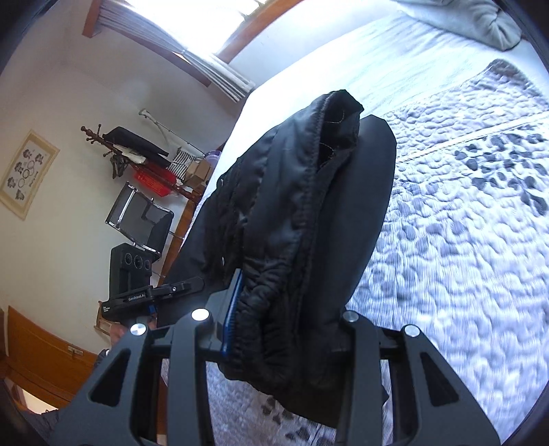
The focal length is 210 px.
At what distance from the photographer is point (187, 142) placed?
2.083 metres

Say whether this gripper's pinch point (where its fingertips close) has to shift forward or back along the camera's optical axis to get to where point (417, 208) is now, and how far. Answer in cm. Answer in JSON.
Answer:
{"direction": "forward", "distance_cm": 9.2}

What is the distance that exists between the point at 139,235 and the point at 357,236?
175.7 cm

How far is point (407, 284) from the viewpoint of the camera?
0.190 m

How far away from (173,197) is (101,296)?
1254 millimetres

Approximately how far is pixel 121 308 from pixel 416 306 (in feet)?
1.076

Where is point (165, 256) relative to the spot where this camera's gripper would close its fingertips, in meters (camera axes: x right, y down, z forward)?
(-1.056, 0.255, 1.673)

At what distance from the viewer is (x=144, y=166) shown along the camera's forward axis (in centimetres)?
157.8

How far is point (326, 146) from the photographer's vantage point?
0.375 feet

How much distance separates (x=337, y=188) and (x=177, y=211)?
2108 millimetres

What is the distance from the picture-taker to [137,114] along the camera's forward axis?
5.362ft

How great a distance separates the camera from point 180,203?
77.79 inches

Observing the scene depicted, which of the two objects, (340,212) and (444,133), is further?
(444,133)

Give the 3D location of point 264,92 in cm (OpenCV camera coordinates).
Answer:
(-6.2, -73.1, 99.1)

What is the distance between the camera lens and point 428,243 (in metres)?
0.191

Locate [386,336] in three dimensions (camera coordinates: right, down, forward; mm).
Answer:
(50, 49, 76)

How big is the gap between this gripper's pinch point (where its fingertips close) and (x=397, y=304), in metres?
0.150

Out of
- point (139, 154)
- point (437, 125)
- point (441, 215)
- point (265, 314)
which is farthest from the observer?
point (139, 154)

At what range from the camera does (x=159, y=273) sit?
68.68 inches

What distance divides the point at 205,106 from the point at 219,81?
0.404 metres

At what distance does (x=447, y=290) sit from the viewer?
0.498 ft

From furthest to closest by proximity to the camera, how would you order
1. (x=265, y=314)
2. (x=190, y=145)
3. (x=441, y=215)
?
(x=190, y=145) → (x=441, y=215) → (x=265, y=314)

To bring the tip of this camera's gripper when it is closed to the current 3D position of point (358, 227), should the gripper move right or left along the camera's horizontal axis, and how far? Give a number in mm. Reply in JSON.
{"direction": "right", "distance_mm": 44}

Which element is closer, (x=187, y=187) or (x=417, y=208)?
(x=417, y=208)

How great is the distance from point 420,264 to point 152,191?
6.916 ft

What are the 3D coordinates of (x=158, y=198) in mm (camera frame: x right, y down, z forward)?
(-1141, -270, 1818)

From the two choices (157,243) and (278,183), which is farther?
(157,243)
